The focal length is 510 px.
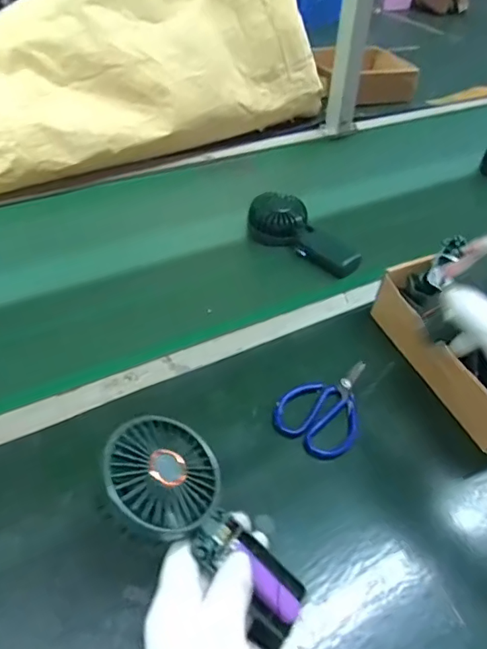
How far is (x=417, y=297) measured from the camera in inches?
21.14

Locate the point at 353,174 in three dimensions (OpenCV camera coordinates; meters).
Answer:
(0.251, -0.341, 1.156)

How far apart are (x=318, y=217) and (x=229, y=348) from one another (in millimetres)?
770

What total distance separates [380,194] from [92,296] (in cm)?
67.0

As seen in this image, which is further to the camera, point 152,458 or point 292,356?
point 292,356

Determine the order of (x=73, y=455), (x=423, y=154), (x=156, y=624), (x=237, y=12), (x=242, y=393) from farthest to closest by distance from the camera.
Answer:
(x=423, y=154)
(x=237, y=12)
(x=242, y=393)
(x=73, y=455)
(x=156, y=624)

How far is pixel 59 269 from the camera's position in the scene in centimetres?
91.6

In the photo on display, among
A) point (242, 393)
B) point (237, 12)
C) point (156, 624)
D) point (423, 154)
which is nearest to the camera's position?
point (156, 624)

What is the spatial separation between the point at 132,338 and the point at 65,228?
0.769 feet

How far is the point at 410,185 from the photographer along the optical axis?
3.568 ft

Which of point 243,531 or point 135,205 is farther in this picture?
point 135,205

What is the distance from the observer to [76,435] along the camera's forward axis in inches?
18.54

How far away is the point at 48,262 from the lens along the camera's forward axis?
90.4 centimetres

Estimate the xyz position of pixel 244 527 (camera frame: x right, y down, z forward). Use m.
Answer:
(0.001, 0.155, 0.388)

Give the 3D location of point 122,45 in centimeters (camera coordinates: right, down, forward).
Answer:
(-19.7, -45.5, 82.8)

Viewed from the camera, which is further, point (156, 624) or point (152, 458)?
point (152, 458)

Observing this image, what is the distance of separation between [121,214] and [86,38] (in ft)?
0.918

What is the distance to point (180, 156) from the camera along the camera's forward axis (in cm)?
89.1

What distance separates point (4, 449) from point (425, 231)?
94.9 cm

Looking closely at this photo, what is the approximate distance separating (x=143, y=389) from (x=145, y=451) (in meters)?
0.153

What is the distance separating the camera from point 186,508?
13.80 inches

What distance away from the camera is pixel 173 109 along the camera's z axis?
85.9 cm

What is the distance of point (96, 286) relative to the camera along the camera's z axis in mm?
946
